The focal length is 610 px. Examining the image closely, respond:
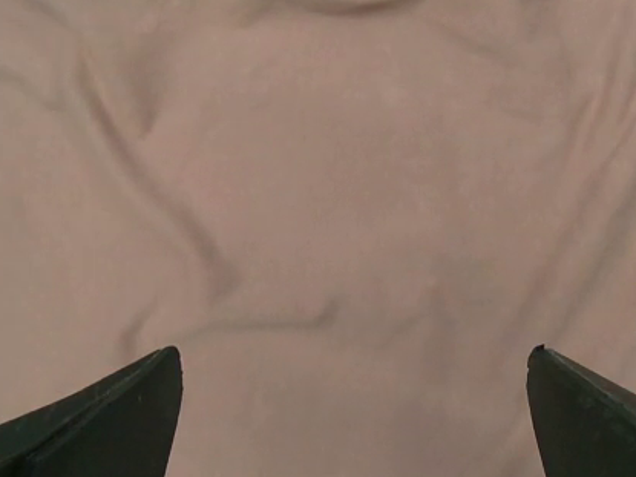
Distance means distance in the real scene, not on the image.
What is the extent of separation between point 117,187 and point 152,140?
0.029 meters

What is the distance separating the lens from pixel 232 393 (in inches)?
10.93

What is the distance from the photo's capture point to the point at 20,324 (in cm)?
30.3

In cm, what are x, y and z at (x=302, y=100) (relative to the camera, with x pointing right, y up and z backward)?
(-0.7, 6.3, -28.5)

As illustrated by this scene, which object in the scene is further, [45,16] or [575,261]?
[45,16]

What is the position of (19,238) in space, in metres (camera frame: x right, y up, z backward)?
(-0.148, -0.001, -0.308)

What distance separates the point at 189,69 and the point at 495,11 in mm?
144

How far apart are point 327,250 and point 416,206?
4.5cm

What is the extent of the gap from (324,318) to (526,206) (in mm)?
102

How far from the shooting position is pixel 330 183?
0.278m

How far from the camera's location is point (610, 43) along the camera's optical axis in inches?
10.17

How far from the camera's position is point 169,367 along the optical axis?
0.140 meters

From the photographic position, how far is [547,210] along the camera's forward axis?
0.257 metres

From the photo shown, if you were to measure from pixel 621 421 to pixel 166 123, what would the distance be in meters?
0.253

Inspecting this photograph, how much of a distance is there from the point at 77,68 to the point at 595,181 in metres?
0.250

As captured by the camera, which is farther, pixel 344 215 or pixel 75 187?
pixel 75 187

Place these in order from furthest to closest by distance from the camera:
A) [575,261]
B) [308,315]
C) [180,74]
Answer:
[180,74] → [308,315] → [575,261]

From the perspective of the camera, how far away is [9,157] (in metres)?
0.313

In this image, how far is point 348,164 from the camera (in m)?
0.277

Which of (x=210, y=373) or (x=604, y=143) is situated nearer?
(x=604, y=143)

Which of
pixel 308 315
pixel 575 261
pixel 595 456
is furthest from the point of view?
pixel 308 315

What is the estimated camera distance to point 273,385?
10.80 inches

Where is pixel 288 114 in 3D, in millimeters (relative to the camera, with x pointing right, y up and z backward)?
(-13, 57, -285)
